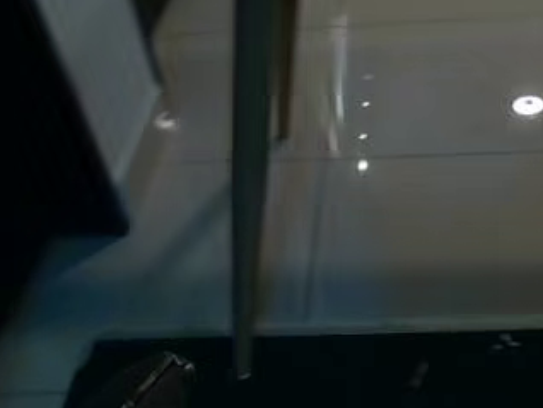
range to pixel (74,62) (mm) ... 1093
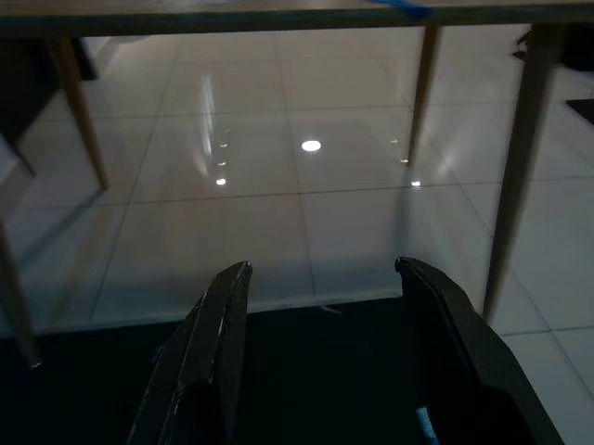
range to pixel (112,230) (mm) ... 1067
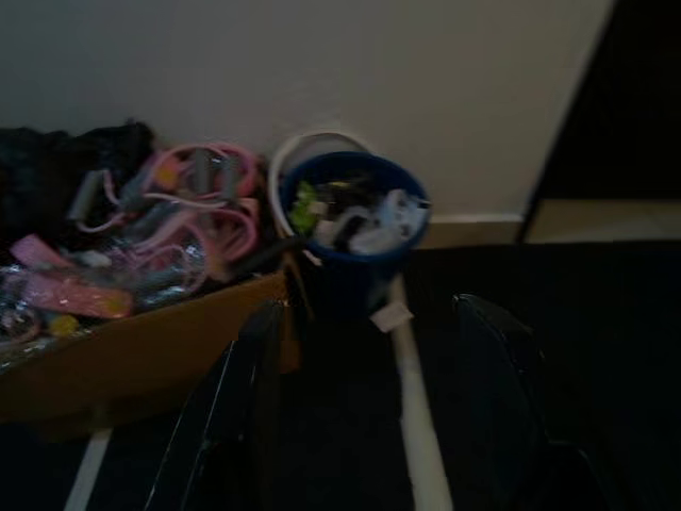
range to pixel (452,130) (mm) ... 878
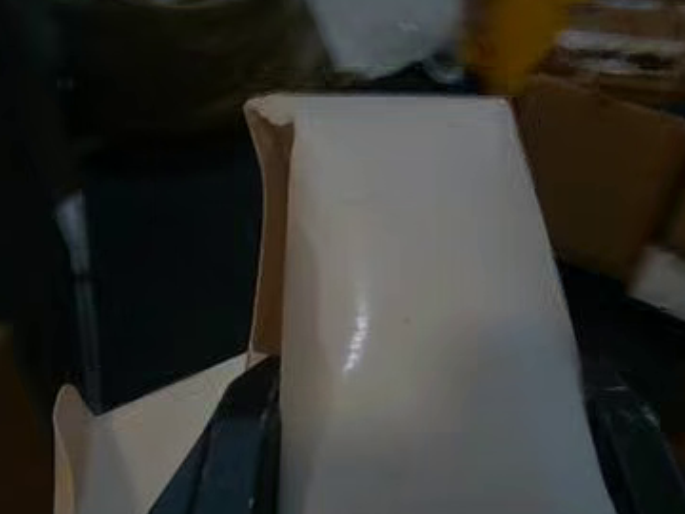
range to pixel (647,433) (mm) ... 76
